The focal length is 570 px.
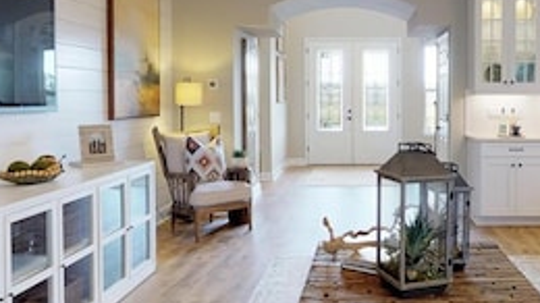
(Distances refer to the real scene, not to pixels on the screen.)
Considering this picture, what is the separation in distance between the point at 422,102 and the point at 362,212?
411 centimetres

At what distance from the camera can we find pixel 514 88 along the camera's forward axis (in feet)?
17.7

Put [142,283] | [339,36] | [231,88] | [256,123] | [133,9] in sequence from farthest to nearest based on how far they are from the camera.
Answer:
1. [339,36]
2. [256,123]
3. [231,88]
4. [133,9]
5. [142,283]

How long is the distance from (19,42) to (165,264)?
6.33 feet

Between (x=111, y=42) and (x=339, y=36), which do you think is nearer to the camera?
(x=111, y=42)

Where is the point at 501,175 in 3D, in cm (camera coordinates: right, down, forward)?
(227, 23, 529)

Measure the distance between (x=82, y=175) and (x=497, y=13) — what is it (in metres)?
4.08

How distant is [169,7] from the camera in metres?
6.24

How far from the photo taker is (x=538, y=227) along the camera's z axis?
17.3 feet

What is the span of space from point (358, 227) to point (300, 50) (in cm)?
571

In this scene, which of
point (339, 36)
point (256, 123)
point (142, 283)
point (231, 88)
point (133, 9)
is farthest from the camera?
point (339, 36)

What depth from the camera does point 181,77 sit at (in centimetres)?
638

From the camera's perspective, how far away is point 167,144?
5.49m

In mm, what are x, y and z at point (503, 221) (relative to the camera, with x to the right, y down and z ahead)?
(2318, 687, 5385)

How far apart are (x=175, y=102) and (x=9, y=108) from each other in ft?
9.48

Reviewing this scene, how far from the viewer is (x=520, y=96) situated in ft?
18.6

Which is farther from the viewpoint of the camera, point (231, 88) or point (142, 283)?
point (231, 88)

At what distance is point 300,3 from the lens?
20.7ft

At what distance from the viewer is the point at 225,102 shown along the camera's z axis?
6398 mm

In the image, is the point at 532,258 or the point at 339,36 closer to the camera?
the point at 532,258

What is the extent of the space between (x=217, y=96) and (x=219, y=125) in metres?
0.32

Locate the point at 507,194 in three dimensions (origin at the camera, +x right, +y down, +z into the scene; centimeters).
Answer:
(233, 42, 530)

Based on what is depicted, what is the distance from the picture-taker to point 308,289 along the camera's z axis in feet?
8.49
